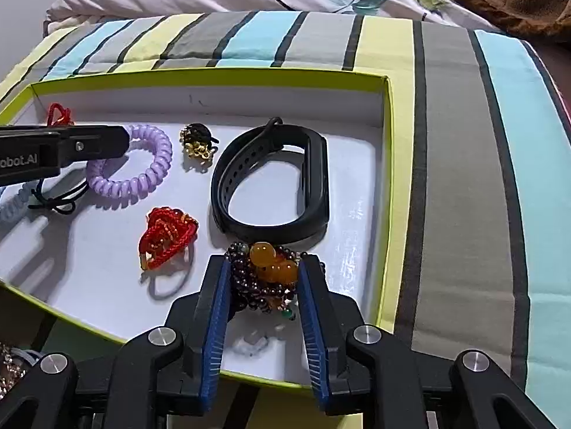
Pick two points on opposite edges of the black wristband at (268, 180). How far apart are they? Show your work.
Physical size: about 5.4 cm
Edges: (211, 180), (328, 180)
Apparent size = 328 - 211 = 117 px
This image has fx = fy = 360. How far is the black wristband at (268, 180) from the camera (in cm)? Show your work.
Depth = focal length * physical size / apparent size = 360 * 5.4 / 117 = 16.6 cm
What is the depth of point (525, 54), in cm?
22.3
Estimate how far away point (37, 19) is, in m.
1.082
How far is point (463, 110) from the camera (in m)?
0.197
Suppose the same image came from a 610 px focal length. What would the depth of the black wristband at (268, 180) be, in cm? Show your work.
Depth = focal length * physical size / apparent size = 610 * 5.4 / 117 = 28.2 cm
